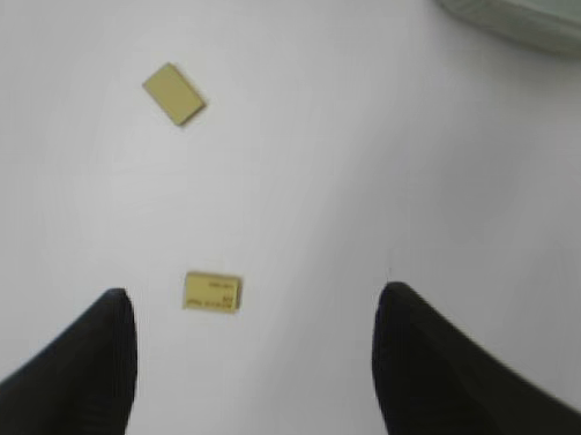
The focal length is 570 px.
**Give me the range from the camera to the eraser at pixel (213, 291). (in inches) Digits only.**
13.2

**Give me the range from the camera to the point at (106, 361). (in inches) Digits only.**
3.9

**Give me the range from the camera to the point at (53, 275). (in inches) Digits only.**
13.6

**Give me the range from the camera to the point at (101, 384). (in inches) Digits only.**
3.8

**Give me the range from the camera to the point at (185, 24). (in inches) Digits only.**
12.8

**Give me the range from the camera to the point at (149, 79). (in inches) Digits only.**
12.7

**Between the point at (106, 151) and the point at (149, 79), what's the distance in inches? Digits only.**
2.0

